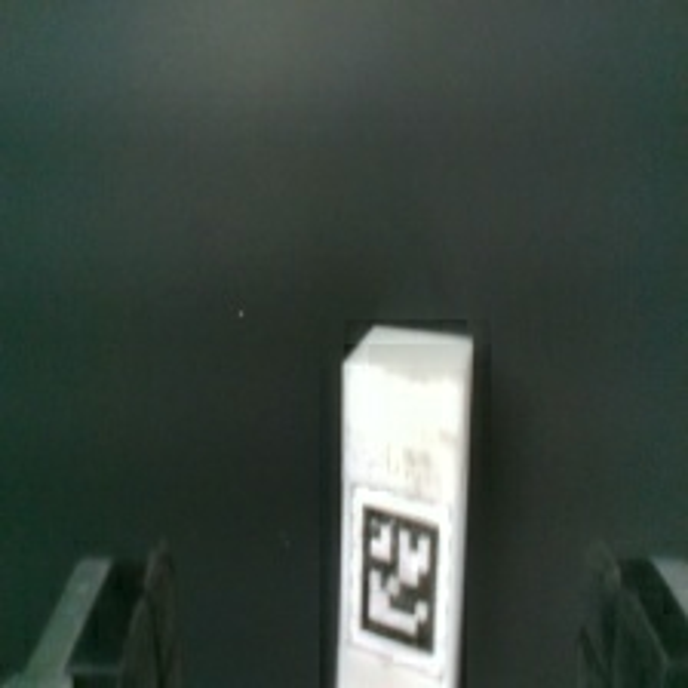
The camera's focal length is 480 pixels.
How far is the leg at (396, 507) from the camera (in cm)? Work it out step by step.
Real span ≈ 3.1 cm
Opposite edges: (342, 506), (465, 509)
Apparent span = sqrt((465 - 342)^2 + (509 - 506)^2) = 123 px
Distance = focal length * real span / apparent span = 480 * 3.1 / 123 = 12.1 cm
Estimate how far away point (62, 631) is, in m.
0.069
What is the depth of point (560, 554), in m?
0.140
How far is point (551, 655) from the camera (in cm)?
14.4
